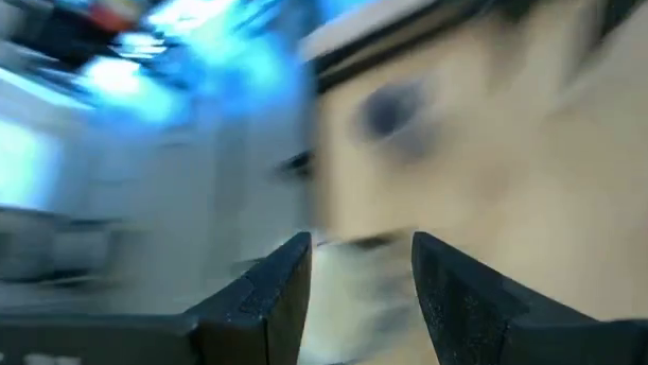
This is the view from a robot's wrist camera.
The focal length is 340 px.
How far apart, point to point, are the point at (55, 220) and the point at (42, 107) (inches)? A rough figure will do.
roughly 52in
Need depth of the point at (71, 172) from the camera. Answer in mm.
roughly 3671mm
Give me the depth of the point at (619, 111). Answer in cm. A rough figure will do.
roughly 39cm
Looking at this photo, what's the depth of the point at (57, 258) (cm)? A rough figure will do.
roughly 270cm
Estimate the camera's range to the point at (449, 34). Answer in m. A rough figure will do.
roughly 0.57m
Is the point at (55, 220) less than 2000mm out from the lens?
no
